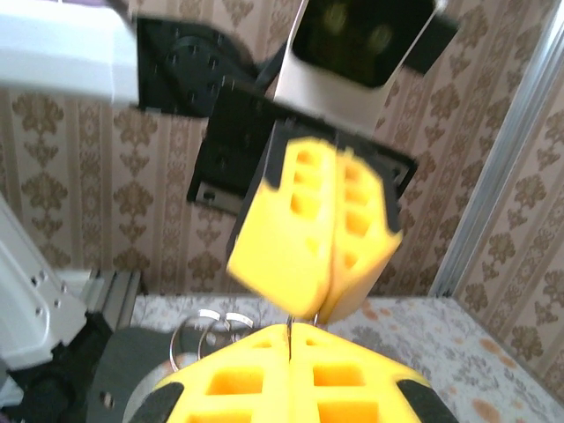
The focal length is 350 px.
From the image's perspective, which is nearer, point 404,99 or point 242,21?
point 242,21

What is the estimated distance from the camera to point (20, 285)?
29.5cm

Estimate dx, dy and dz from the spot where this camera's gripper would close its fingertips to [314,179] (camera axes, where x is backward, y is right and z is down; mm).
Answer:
(-22, 9, -46)

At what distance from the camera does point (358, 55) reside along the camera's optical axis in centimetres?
13.5

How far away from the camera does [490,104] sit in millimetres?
704

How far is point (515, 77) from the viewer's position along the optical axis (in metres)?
0.689

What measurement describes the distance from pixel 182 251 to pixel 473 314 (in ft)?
2.215

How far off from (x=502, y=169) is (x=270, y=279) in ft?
2.676

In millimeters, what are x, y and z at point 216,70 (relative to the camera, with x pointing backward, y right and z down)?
(-203, -40, -83)

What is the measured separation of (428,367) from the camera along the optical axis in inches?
23.62

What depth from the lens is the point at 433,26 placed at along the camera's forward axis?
0.418 ft

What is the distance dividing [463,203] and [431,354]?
0.362m

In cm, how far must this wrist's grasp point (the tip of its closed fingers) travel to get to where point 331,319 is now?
1.4

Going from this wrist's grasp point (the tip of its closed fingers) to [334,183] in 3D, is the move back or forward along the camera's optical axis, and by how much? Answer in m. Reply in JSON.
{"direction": "forward", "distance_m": 0.022}

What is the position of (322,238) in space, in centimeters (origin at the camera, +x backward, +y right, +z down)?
(-9.7, 1.1, 0.8)

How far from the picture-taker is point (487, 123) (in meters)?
0.722

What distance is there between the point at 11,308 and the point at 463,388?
636 mm

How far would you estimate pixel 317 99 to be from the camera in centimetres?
15.2

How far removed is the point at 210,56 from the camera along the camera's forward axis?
200 millimetres

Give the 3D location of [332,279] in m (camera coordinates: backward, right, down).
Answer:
(-0.092, 0.013, 0.018)

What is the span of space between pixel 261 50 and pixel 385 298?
570mm

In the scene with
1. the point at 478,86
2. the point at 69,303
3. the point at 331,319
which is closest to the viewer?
the point at 331,319

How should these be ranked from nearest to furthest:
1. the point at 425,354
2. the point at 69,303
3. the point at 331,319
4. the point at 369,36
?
1. the point at 331,319
2. the point at 369,36
3. the point at 69,303
4. the point at 425,354

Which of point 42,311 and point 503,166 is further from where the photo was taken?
point 503,166

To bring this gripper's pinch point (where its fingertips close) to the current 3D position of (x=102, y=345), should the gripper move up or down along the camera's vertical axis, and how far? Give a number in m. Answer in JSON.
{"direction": "down", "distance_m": 0.108}

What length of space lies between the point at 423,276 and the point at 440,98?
0.440m

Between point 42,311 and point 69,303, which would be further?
point 69,303
